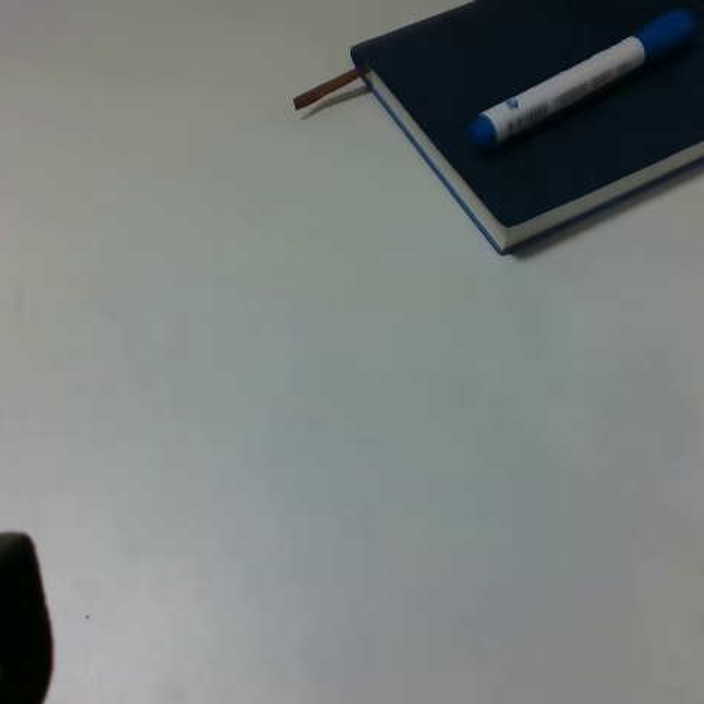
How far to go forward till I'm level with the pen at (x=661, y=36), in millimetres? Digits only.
403
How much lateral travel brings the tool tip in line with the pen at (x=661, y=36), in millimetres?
right by 141
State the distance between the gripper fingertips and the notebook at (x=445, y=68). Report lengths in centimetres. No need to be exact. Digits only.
41
